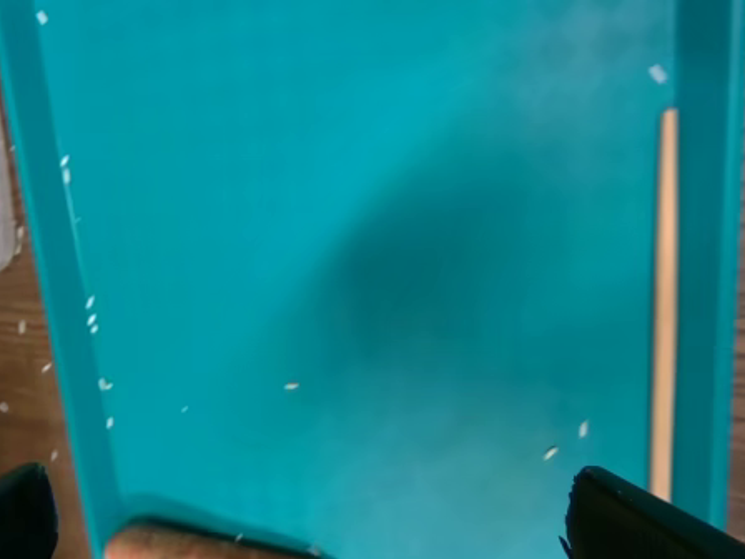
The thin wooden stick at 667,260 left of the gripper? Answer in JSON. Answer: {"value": false}
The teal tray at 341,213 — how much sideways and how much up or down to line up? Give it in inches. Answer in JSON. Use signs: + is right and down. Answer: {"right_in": 0.5, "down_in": -0.2}
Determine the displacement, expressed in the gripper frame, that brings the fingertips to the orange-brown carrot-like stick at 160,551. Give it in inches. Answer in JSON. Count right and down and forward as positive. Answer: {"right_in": -3.1, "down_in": 6.6, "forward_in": 5.1}
